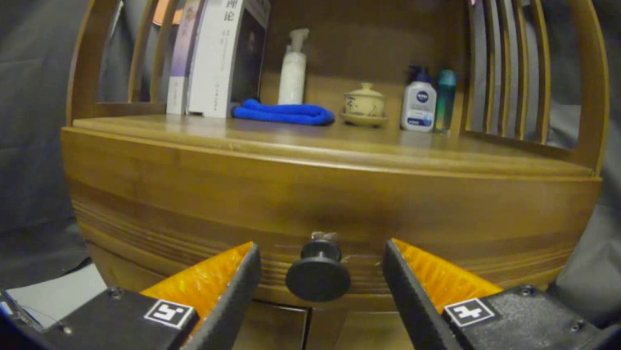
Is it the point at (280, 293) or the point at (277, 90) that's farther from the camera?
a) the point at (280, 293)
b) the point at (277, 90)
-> b) the point at (277, 90)
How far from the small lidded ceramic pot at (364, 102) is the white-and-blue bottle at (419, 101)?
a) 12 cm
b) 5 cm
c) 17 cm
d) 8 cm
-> a) 12 cm
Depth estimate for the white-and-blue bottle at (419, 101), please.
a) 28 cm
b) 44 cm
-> b) 44 cm
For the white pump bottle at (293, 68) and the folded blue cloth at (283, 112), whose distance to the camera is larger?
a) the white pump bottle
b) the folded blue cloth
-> a) the white pump bottle
